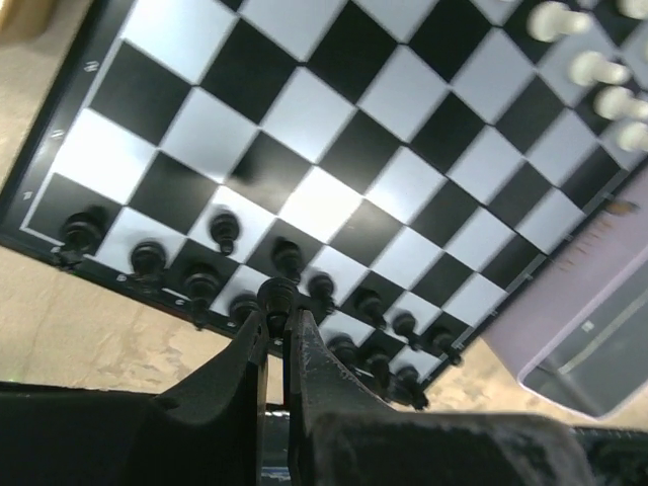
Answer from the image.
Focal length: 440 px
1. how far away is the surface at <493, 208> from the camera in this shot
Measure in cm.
24.5cm
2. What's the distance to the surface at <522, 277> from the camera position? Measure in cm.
27.9cm
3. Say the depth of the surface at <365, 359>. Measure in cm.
27.8cm
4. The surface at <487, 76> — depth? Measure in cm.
20.6cm
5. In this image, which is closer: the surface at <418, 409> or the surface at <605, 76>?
the surface at <605, 76>
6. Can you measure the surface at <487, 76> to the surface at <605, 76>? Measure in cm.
5.3cm
